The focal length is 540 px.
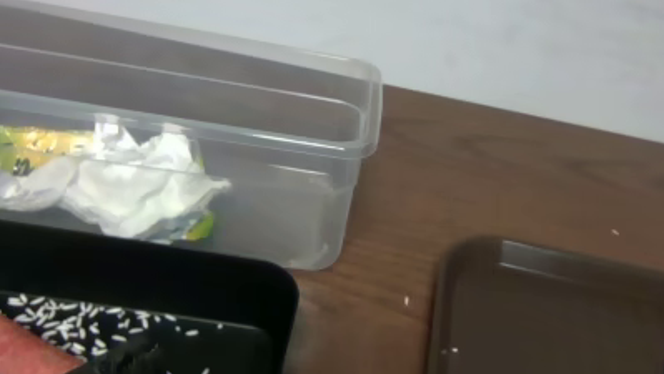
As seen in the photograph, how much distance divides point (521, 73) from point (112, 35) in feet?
1.326

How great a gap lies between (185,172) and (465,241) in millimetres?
192

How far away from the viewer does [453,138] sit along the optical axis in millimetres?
526

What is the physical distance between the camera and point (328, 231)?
1.107 ft

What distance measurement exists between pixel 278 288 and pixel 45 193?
6.22 inches

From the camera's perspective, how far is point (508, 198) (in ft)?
1.469

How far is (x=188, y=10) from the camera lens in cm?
62.3

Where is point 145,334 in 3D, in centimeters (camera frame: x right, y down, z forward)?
(-9.3, 7.6, 29.5)

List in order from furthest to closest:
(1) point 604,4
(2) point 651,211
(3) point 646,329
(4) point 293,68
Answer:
(1) point 604,4 → (2) point 651,211 → (4) point 293,68 → (3) point 646,329

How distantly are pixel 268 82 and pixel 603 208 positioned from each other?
30.3 centimetres

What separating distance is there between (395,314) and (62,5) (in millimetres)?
547

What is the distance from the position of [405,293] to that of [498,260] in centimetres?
7.8

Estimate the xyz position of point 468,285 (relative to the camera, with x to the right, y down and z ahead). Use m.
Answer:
(0.091, 0.065, 0.350)

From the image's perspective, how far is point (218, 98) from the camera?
0.422m

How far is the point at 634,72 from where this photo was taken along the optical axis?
0.550 metres

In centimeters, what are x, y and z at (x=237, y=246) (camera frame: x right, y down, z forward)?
(-5.7, 3.7, 35.0)

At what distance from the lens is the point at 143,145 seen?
1.132ft

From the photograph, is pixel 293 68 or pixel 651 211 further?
pixel 651 211

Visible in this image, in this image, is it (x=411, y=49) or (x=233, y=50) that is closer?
(x=233, y=50)

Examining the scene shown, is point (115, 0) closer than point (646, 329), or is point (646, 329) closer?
point (646, 329)

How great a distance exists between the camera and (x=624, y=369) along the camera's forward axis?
30.1 cm

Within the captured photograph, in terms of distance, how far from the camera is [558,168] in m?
0.500

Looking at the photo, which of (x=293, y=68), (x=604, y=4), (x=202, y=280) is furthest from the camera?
(x=604, y=4)
